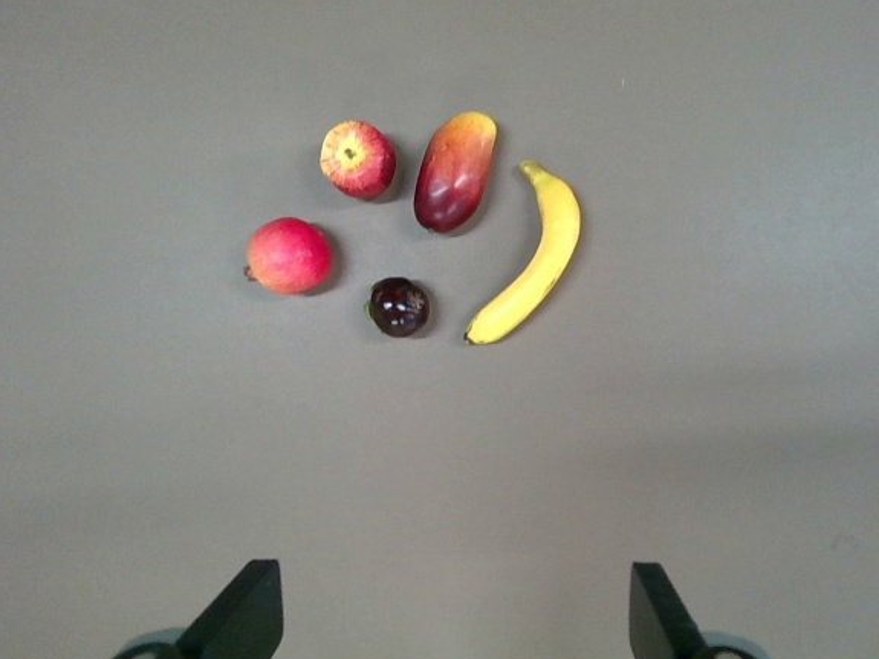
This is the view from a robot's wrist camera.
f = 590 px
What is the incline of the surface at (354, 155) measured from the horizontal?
6°
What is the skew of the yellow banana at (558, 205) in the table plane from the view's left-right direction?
73°
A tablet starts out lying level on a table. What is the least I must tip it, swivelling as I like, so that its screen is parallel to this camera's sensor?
9°
